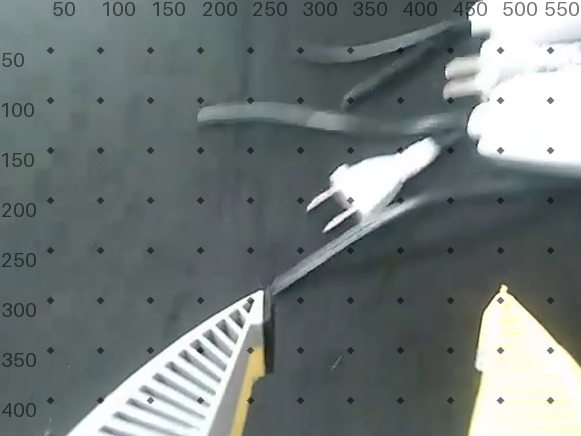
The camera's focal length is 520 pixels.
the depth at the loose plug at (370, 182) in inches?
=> 8
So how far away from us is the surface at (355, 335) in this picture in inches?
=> 7
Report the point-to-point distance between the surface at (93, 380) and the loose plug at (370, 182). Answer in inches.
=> 5
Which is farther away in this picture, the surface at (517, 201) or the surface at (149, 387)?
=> surface at (517, 201)
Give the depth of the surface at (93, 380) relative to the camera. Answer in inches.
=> 8
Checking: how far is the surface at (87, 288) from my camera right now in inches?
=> 8
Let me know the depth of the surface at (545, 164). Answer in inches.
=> 7
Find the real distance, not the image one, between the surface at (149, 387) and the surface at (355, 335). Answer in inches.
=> 4
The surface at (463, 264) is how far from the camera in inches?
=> 7
